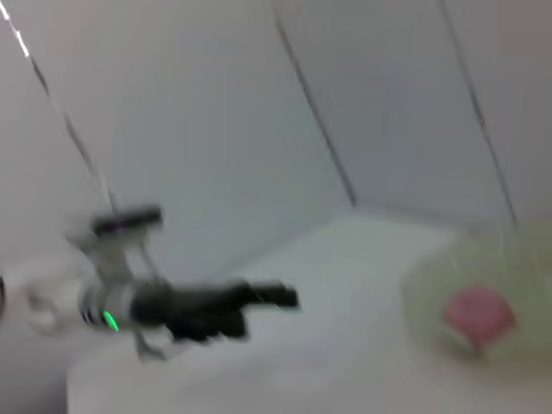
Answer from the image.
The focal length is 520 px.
[INFO] nearer of point x=469, y=316 and point x=194, y=382: Point x=469, y=316.
[INFO] point x=294, y=15 z-depth: 87.0 centimeters.
[INFO] point x=525, y=34 depth estimate: 52.2 centimeters.
[INFO] sensor-to-point x=191, y=52 distance: 89.6 centimeters.
[INFO] more remote of point x=141, y=105 and point x=393, y=338: Point x=141, y=105.
